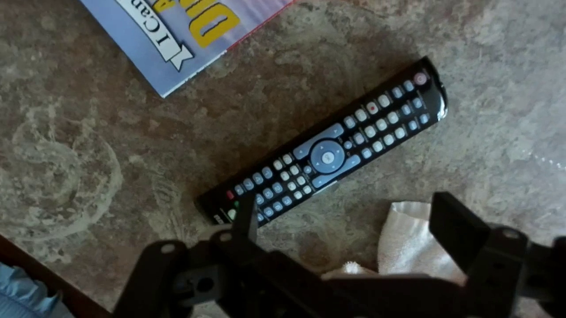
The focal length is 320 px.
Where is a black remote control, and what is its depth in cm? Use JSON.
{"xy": [401, 107], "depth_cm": 22.8}
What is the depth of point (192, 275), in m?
0.110
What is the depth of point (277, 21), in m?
0.229
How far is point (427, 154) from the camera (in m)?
0.276
